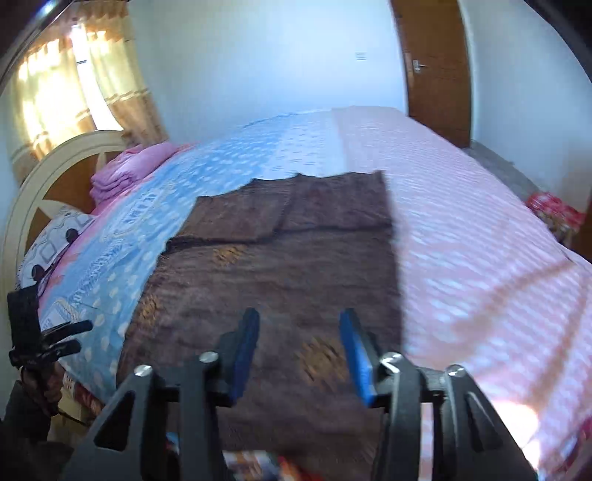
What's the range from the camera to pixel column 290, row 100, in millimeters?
1911 mm
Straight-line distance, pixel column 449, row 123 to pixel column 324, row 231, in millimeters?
2592 mm
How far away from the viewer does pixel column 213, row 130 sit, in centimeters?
214.5 cm
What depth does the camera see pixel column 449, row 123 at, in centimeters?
178.7 cm
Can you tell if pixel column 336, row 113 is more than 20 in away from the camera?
Yes
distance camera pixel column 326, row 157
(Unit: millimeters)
580 mm
